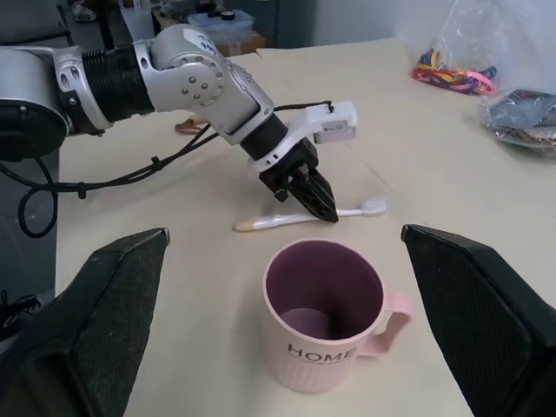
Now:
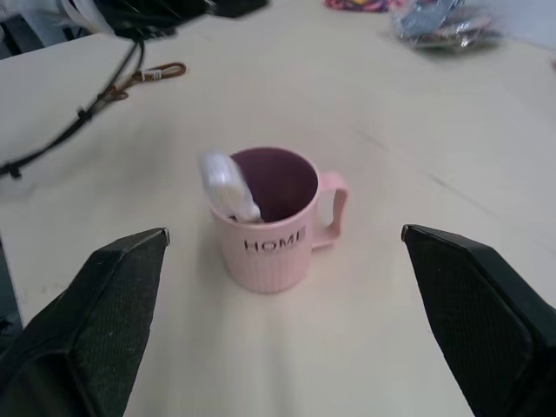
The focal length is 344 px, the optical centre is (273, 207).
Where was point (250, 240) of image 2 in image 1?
[295, 346]
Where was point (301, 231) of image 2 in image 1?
[351, 351]
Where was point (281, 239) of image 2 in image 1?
[328, 354]
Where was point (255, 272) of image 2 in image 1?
[291, 371]
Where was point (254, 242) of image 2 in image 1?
[299, 350]
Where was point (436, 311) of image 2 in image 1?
on the gripper
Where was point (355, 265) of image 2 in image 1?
[397, 385]
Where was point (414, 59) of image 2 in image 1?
[498, 154]
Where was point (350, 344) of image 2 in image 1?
out of view
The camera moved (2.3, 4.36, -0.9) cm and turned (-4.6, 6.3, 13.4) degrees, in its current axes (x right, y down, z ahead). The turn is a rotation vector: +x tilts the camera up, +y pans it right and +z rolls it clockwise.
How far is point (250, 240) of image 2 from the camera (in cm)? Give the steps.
Match in image 1: (295, 346)
Lens distortion: small
With the camera's turn undone = (295, 346) rotated by (4.6, -6.3, -13.4) degrees = (285, 310)
Shift in y = 310 − 240 = 70 px
Pixels from centre = 310 − 207 = 103 px
Depth = (focal length × move down − pixels from centre × move ahead) ÷ shift = (344 × 4.36 − 103 × (-0.9)) ÷ 70 = (1499.84 − (-92.7)) ÷ 70 = 1592.54 ÷ 70 = 22.8 cm
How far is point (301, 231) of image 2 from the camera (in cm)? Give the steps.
Match in image 1: (351, 351)
Lens distortion: small
With the camera's turn undone = (351, 351) rotated by (4.6, -6.3, -13.4) degrees = (337, 301)
Shift in y = 301 − 231 = 70 px
Pixels from centre = 301 − 207 = 94 px
Depth = (focal length × move down − pixels from centre × move ahead) ÷ shift = (344 × 4.36 − 94 × (-0.9)) ÷ 70 = (1499.84 − (-84.6)) ÷ 70 = 1584.44 ÷ 70 = 22.6 cm
